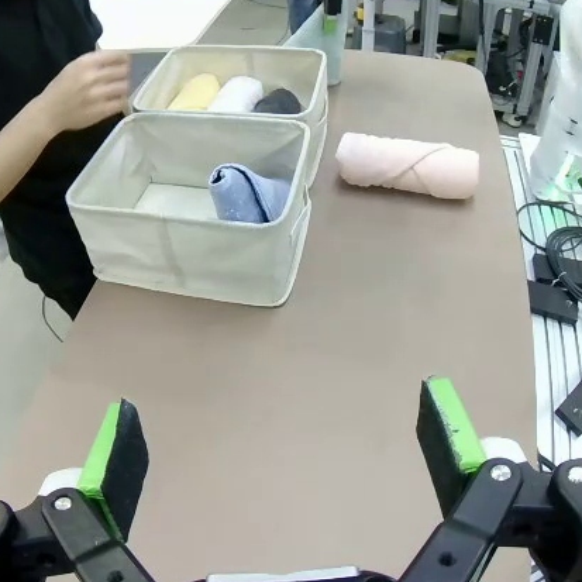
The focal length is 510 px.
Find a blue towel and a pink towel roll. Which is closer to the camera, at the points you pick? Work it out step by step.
Blue towel: pixel (245, 196), depth ≈ 56.3 cm
Pink towel roll: pixel (443, 171), depth ≈ 70.5 cm
Comparison: 56.3 < 70.5
Closer: blue towel
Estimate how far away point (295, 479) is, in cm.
49.4
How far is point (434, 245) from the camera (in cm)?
68.5
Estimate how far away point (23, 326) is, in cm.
178.8
